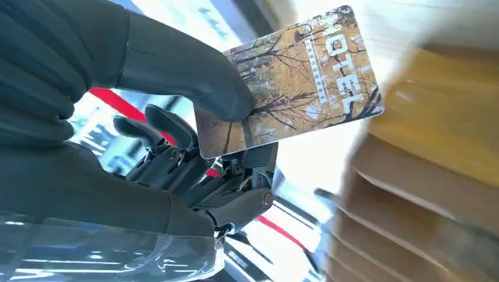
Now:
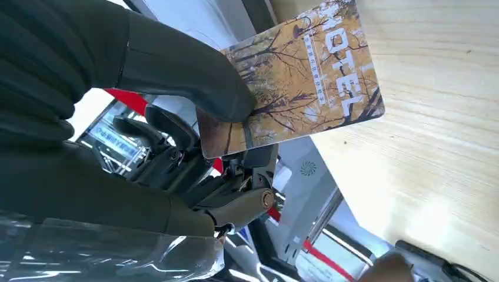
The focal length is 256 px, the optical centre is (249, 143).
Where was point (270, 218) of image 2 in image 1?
hidden
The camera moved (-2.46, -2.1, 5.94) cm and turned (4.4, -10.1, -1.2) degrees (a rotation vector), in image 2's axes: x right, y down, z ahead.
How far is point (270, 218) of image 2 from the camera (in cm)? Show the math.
In image 1: hidden, so can't triangulate
Estimated depth ≈ 132.8 cm
